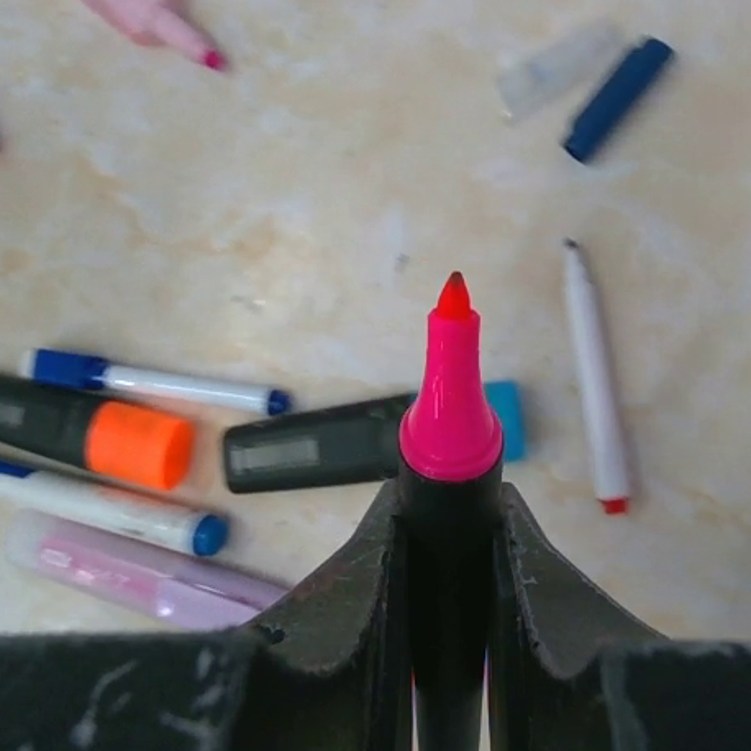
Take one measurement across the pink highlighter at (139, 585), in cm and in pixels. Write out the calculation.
True size ≈ 2.2 cm
Opposite edges: (133, 608), (151, 547)
Size in the image = √((151 - 133)² + (608 - 547)²) = 64 px
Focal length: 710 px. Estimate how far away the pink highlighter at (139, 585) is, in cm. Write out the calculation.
Distance from the camera = focal length × true size / size in the image = 710 × 2.2 / 64 = 24.4 cm
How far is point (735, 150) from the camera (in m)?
0.218
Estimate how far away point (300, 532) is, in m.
0.248
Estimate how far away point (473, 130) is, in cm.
24.0
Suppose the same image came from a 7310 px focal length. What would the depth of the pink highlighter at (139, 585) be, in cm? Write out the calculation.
Distance from the camera = focal length × true size / size in the image = 7310 × 2.2 / 64 = 251.3 cm
